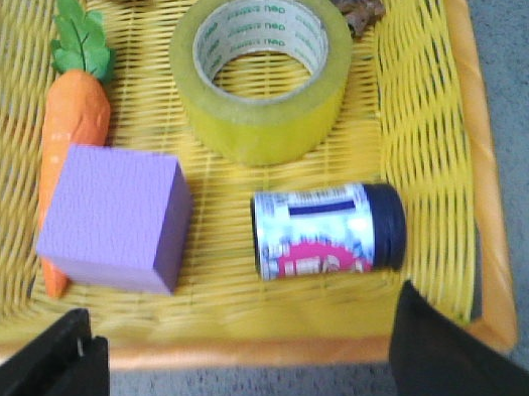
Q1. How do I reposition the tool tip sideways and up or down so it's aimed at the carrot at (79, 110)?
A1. left by 102 mm, up by 17 mm

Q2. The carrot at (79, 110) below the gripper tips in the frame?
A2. no

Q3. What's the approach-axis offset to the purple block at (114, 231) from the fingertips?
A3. approximately 127 mm

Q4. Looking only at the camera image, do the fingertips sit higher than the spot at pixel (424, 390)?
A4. yes

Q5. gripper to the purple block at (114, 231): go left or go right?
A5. left

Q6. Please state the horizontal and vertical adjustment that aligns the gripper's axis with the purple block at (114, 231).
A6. left by 64 mm, down by 28 mm

